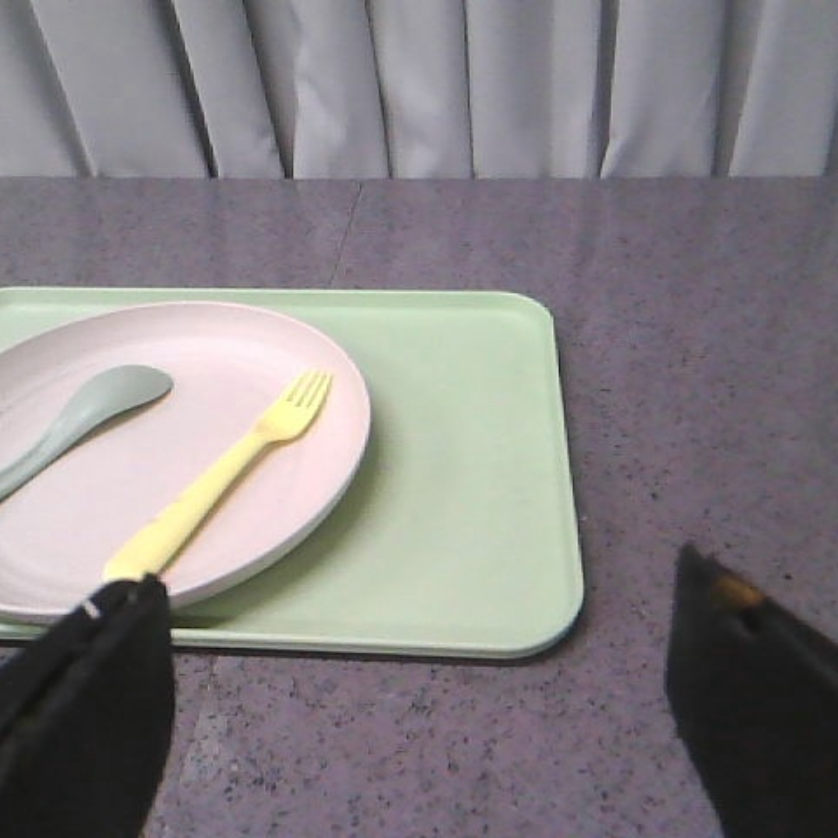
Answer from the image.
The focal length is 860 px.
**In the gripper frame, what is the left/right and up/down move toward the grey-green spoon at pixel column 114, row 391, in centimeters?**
15.7cm to the left; 8.7cm down.

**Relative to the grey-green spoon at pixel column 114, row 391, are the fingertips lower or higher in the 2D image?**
Lower.

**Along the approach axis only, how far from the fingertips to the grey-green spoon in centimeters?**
33.4cm.

